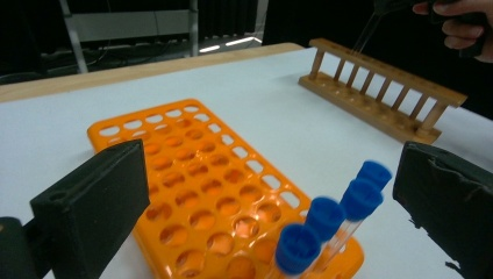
Q: Say how far the wooden rack located at x=383, y=115 is from the orange rack located at x=227, y=201.
A: roughly 32.6 cm
Q: Wider than 4 cm? I mean the wooden rack located at x=383, y=115.
A: yep
Q: How long is the wooden rack located at x=383, y=115 please?
A: About 21.7 cm, I think.
Q: Seen from the camera, which is farther off, the orange rack located at x=227, y=201 or the blue screw cap located at x=362, y=200?
A: The orange rack is further away.
Q: How far is the wooden rack located at x=383, y=115 from me, looking through this camera?
A: That's 40.6 cm.
